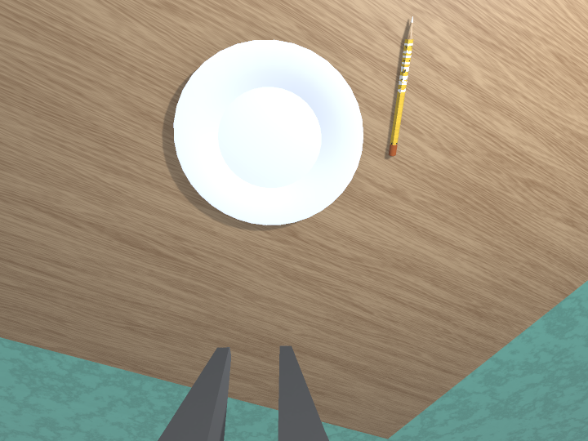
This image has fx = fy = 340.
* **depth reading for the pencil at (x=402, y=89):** 32.8 centimeters
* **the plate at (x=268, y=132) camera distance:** 35.0 centimeters
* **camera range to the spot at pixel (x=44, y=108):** 33.3 centimeters
